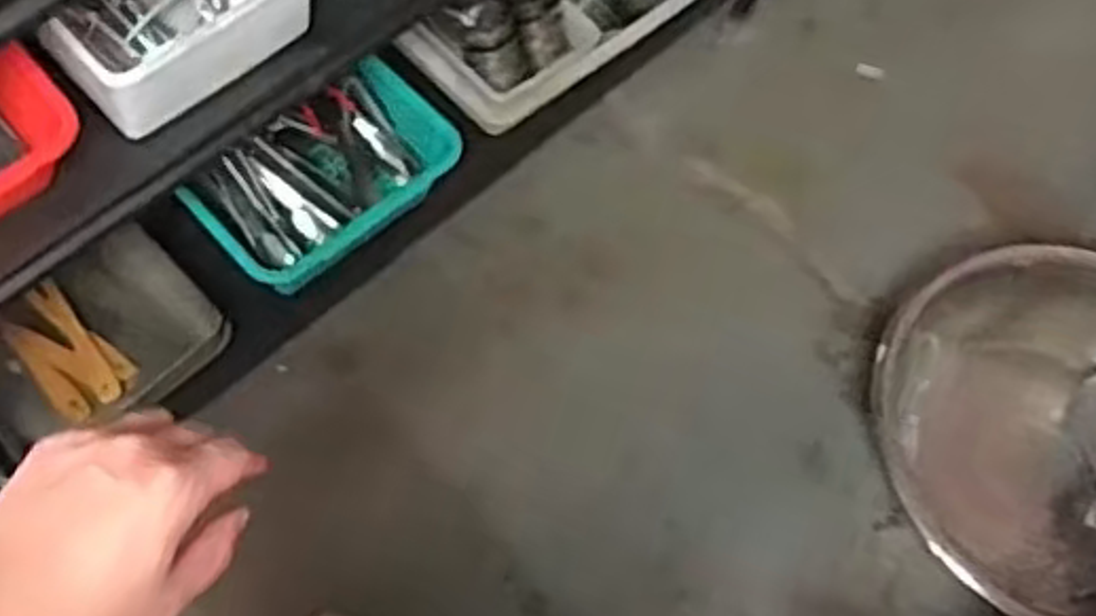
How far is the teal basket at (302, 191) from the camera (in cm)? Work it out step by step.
Edges: (221, 254), (429, 101)
Actual size: about 33.8 cm
Apparent size = sqrt((429 - 221)^2 + (254 - 101)^2) = 258 px
Focal length: about 1190 px
Distance from the camera = focal length * actual size / apparent size = 1190 * 33.8 / 258 = 155.9 cm
